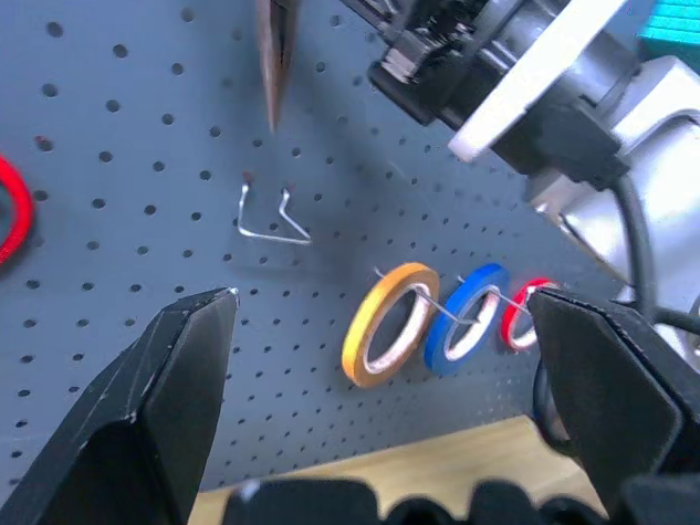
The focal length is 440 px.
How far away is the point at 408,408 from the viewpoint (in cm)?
45.6

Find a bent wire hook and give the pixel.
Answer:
(275, 238)

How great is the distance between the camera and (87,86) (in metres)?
0.19

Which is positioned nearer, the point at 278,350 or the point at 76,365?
the point at 76,365

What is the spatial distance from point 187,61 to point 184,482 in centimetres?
19.3

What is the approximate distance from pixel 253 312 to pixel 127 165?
0.409ft

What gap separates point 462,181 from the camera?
332 mm

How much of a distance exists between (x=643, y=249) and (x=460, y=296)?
0.25 meters

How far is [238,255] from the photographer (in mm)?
268

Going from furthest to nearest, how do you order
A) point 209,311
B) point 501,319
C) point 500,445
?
point 500,445
point 501,319
point 209,311

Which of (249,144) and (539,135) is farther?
(249,144)

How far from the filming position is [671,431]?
6.2 cm

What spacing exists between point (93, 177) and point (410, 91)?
0.16 metres

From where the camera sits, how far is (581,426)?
0.276ft

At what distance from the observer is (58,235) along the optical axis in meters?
0.21

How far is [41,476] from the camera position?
5.5 cm

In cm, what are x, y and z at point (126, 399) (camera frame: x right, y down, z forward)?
(-3.2, 2.0, 6.2)

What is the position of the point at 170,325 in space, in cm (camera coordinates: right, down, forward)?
(-3.2, 1.1, 7.7)
